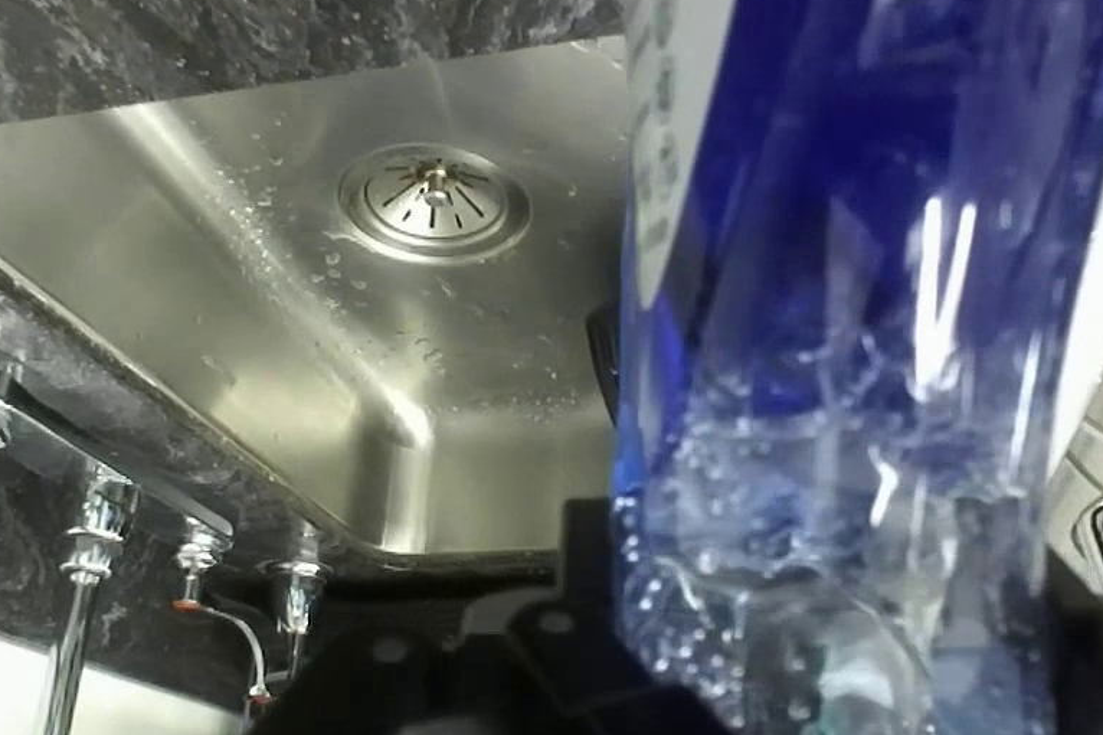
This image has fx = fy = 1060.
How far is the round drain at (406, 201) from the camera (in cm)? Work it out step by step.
True size ≈ 10.9 cm
Edge pixels: (341, 201), (526, 201)
Size in the image = 526 − 341 = 185 px
Distance from the camera = focal length × true size ÷ size in the image = 1060 × 10.9 ÷ 185 = 62.5 cm
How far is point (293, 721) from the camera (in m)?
0.104
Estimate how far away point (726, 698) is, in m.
0.137
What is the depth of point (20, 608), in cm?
61.3
